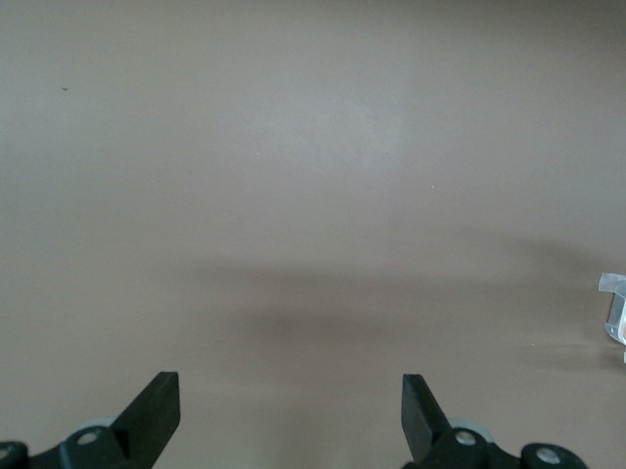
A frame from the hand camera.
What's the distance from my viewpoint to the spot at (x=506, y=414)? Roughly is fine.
63 centimetres
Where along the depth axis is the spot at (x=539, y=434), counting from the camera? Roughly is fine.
63 centimetres
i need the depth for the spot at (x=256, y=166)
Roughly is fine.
58 centimetres
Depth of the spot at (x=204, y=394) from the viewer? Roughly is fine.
64 centimetres
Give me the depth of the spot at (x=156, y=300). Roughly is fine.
62 centimetres
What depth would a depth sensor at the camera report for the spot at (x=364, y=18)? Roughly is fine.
55 centimetres
